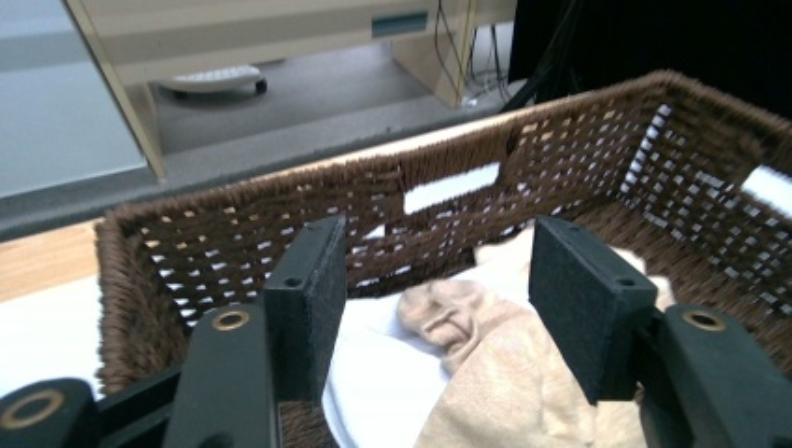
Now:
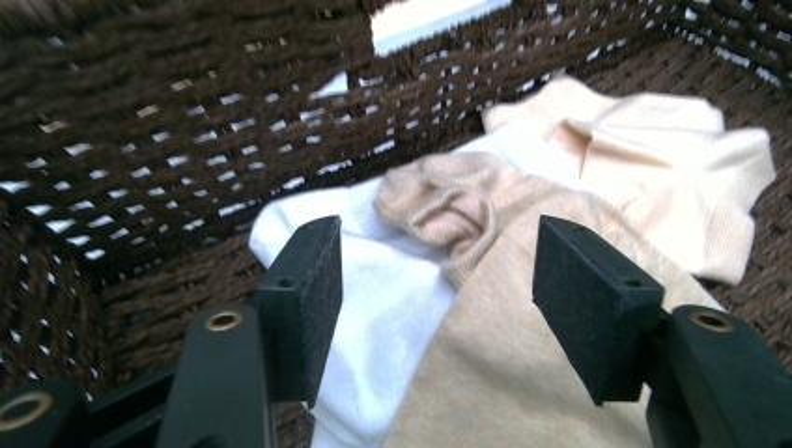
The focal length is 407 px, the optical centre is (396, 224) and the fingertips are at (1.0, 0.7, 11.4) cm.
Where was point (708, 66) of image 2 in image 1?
[639, 224]
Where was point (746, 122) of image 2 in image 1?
[663, 269]
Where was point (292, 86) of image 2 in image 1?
[351, 232]
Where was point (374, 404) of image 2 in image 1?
out of view
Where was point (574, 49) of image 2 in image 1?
[540, 209]
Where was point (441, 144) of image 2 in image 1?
[444, 270]
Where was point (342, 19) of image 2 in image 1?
[387, 196]
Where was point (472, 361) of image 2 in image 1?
[459, 425]
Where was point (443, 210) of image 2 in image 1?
[444, 321]
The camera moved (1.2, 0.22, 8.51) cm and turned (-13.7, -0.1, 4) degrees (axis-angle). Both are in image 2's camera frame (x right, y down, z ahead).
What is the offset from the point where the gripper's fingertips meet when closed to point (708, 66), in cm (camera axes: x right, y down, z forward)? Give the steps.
Same point in image 1: (639, 224)
Lens distortion: small
Without the rotation = (639, 224) rotated by (13.7, 0.1, -4) degrees = (644, 107)
Shift in x = 644 - 708 = -64 px
Pixels from centre = 644 - 396 = 248 px
Depth = (focal length * move right - pixels from centre * move ahead) / shift = (407 * 1.2 - 248 * 8.51) / (-64) = (488.4 - 2110.48) / (-64) = -1622.08 / (-64) = 25.3 cm
Right of the camera: about 19.7 cm
Down from the camera: about -10.0 cm
From the fingertips = (right, down, depth) - fingertips = (19.7, -10.0, 25.3) - (1.0, 0.7, 11.4) = (18.7, -10.7, 13.9) cm
If I closed now, would that point be between the fingertips? no
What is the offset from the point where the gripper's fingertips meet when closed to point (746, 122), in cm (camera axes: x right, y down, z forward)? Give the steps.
Same point in image 1: (663, 269)
Lens distortion: small
Without the rotation = (663, 269) rotated by (13.7, 0.1, -4) degrees = (665, 152)
Shift in x = 665 - 746 = -81 px
Pixels from centre = 665 - 396 = 269 px
Depth = (focal length * move right - pixels from centre * move ahead) / shift = (407 * 1.2 - 269 * 8.51) / (-81) = (488.4 - 2289.19) / (-81) = -1800.79 / (-81) = 22.2 cm
Right of the camera: about 19.3 cm
Down from the camera: about -5.6 cm
From the fingertips = (right, down, depth) - fingertips = (19.3, -5.6, 22.2) - (1.0, 0.7, 11.4) = (18.3, -6.3, 10.8) cm
If I closed now, would that point be between the fingertips? no
